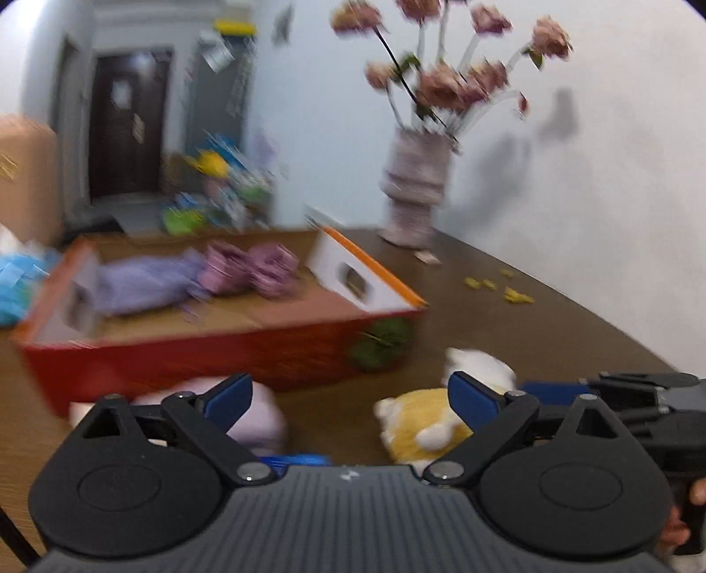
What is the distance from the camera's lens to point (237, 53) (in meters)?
2.23

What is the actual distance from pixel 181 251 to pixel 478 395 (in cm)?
37.6

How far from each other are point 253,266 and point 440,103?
35.9 cm

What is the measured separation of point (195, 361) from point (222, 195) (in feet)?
7.67

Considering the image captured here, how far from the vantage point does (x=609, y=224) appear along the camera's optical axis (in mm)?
474

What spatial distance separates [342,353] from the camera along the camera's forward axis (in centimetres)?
26.1

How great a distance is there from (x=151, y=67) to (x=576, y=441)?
501.1cm

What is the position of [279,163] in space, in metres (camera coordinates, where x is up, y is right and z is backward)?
(0.808, -0.443, -1.892)

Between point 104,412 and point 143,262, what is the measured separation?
1.059 feet

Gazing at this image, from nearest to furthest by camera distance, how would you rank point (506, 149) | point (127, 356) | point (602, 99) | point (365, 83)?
point (127, 356) < point (602, 99) < point (506, 149) < point (365, 83)

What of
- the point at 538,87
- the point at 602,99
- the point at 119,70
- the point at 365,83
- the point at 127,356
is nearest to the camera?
the point at 127,356

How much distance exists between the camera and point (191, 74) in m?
2.14

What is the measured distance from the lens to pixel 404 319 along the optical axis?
276mm

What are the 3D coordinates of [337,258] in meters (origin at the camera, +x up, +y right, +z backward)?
(0.045, -0.018, -0.420)

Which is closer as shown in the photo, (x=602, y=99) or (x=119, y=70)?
(x=602, y=99)

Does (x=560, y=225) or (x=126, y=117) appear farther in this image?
(x=126, y=117)

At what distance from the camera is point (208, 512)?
0.146 ft

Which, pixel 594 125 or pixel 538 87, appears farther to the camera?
pixel 538 87

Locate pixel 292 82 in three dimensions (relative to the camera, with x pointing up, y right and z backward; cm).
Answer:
(125.4, -34.9, -164.2)

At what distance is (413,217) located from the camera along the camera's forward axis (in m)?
0.64

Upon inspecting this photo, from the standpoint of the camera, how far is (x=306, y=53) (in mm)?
1453

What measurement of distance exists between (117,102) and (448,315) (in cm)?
483.6

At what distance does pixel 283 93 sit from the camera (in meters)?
1.77
